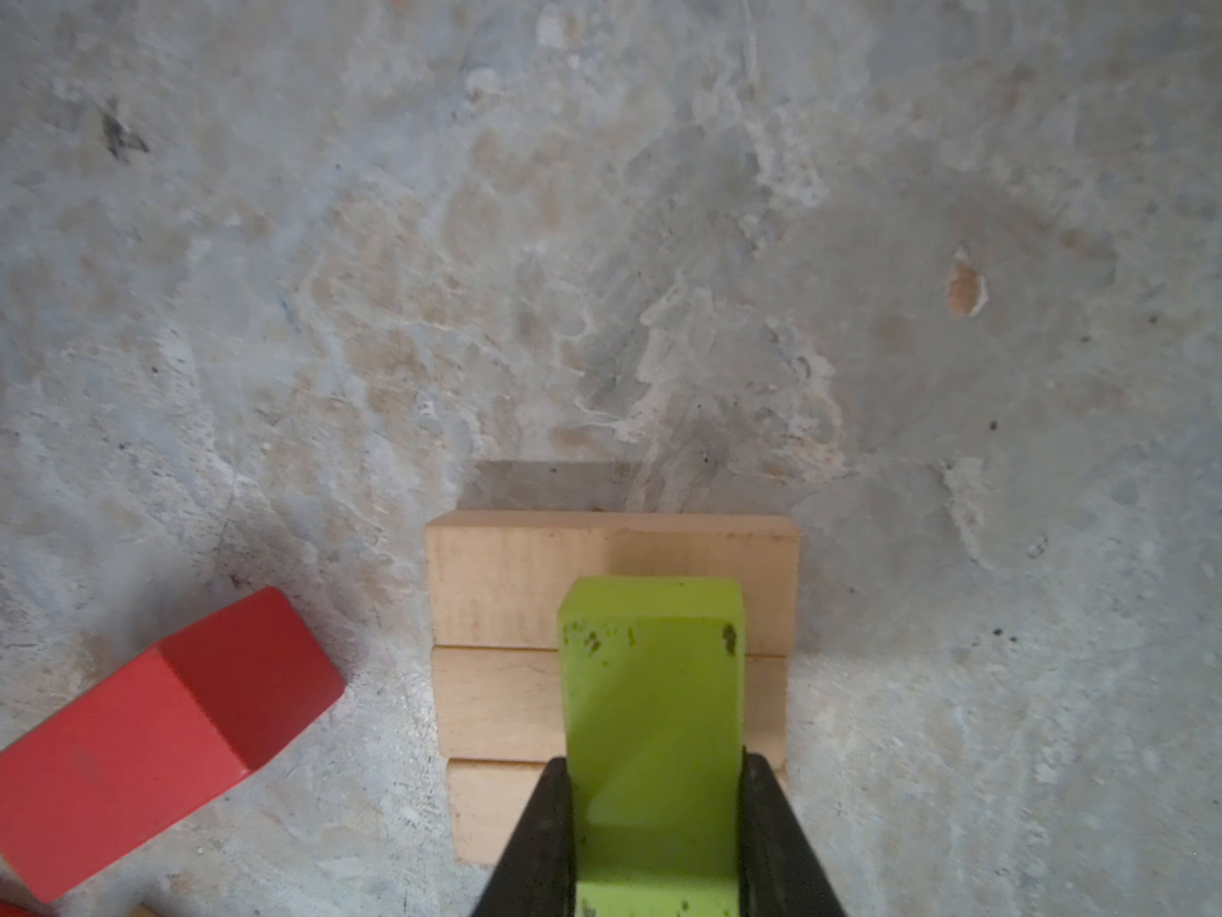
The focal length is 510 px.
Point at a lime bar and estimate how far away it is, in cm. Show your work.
Pixel: (652, 635)
Endpoints: (567, 746), (741, 746)
Apparent size = 741 - 567 = 174 px
Physical size: about 2.9 cm
Distance from the camera = focal length * physical size / apparent size = 510 * 2.9 / 174 = 8.5 cm
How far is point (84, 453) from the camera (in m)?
0.12
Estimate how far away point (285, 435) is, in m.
0.12
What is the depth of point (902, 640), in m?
0.12
